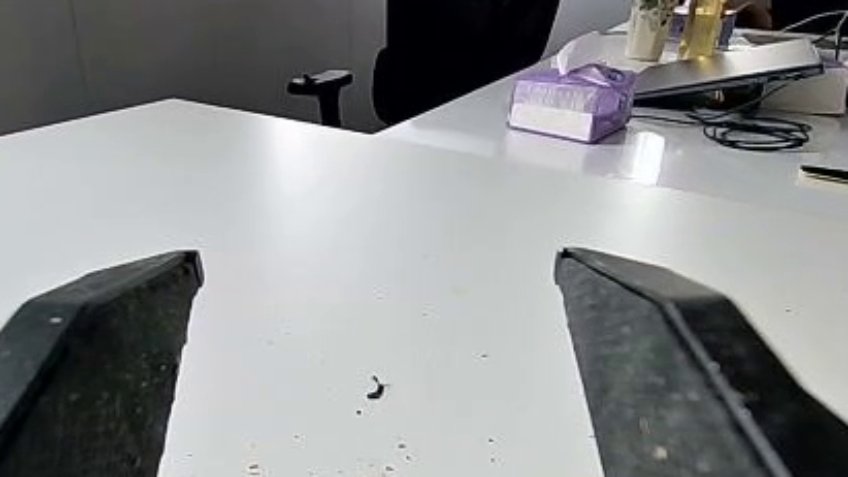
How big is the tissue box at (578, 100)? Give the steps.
Actual span: about 12.9 cm
Endpoints: (514, 88), (629, 110)
Span in the image = sqrt((629 - 514)^2 + (110 - 88)^2) = 117 px
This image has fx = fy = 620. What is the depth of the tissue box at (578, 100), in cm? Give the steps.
Distance from the camera = focal length * actual span / span in the image = 620 * 12.9 / 117 = 68.4 cm
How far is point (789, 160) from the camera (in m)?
0.62
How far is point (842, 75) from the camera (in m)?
0.78
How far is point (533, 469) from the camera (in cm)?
22.8
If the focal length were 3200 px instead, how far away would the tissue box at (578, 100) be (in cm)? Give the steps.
Distance from the camera = focal length * actual span / span in the image = 3200 * 12.9 / 117 = 352.8 cm
